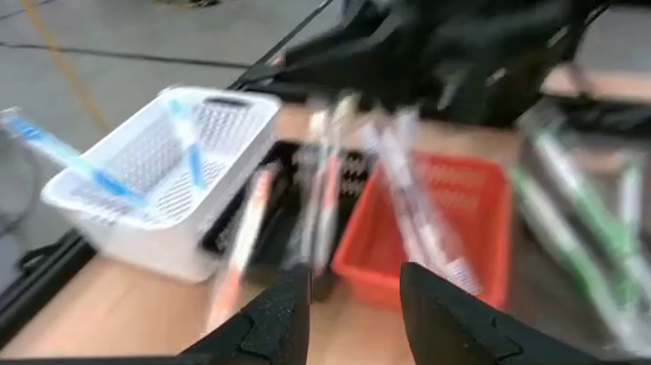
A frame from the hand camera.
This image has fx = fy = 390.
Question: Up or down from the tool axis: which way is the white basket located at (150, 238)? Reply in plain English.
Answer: In the gripper's frame, pointing straight at the white basket located at (150, 238) requires the gripper to move down.

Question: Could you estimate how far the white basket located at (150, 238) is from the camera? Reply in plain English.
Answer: The depth of the white basket located at (150, 238) is 0.292 meters.

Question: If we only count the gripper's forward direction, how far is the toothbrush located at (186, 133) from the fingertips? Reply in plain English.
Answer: Along the gripper's pointing direction, the toothbrush located at (186, 133) lies ahead of the fingertips by 0.322 meters.

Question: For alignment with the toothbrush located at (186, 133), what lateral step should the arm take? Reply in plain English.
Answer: The lateral move that lines the hand up with the toothbrush located at (186, 133) is 0.153 meters left.

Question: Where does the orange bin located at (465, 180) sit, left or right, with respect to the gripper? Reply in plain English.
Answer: To bring the tool in line with the orange bin located at (465, 180), nudge it right.

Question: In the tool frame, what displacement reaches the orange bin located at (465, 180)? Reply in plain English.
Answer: In the end effector's own frame, reaching the orange bin located at (465, 180) takes a move of 0.123 meters right, 0.039 meters down and 0.239 meters forward.

